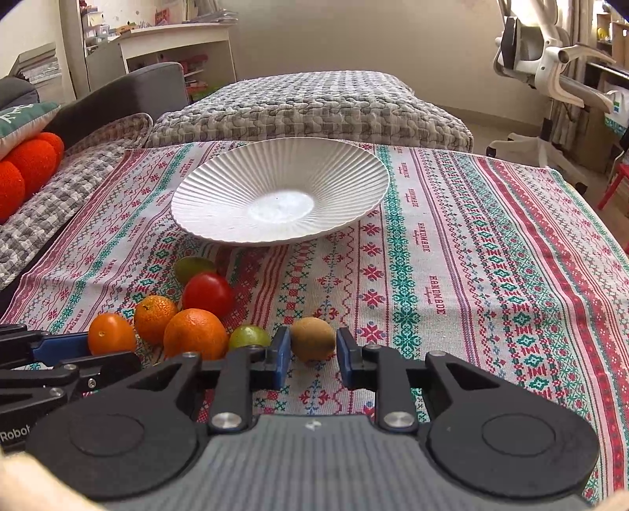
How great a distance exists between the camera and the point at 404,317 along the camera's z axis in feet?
0.612

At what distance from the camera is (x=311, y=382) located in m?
0.160

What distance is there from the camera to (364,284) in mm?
209

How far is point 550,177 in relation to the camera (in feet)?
1.113

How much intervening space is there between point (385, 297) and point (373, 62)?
1.855 metres

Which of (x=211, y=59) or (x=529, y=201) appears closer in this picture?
(x=529, y=201)

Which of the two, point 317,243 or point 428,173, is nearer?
point 317,243

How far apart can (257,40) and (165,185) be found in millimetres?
1745

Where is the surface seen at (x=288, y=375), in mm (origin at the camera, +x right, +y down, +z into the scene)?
(-14, 65, 167)

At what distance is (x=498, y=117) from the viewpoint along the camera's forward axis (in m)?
1.498

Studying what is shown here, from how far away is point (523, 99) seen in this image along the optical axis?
1348 millimetres

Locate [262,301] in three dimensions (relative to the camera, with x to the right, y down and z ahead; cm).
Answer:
(-3.6, 2.5, 20.7)

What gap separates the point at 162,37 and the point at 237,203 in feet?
4.246

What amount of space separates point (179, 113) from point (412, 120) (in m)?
0.427

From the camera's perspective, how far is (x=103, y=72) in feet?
2.538

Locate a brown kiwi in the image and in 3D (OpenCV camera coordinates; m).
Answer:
(313,339), at (0.001, 0.035, 0.138)

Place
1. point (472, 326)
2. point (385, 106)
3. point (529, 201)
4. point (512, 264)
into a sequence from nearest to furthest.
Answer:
point (472, 326) < point (512, 264) < point (529, 201) < point (385, 106)

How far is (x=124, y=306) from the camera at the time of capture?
0.213 m
